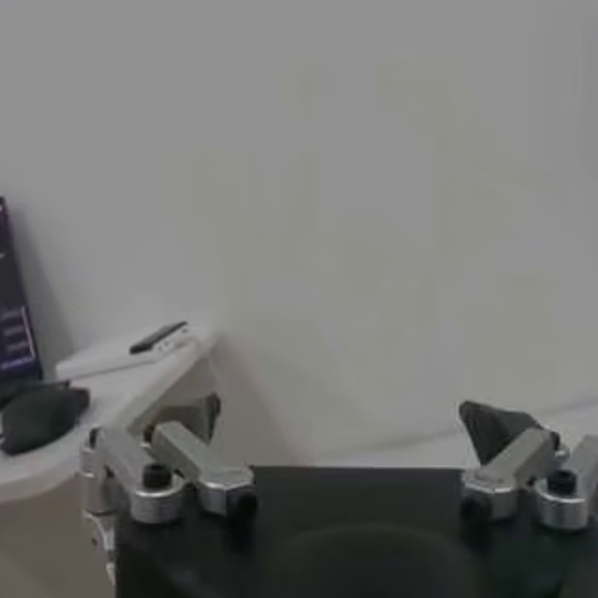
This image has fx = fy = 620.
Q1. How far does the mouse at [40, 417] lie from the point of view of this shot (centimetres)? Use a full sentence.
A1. The distance between the lens and the mouse at [40, 417] is 55.4cm.

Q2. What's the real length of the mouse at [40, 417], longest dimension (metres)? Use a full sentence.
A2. The overall length of the mouse at [40, 417] works out to 0.081m.

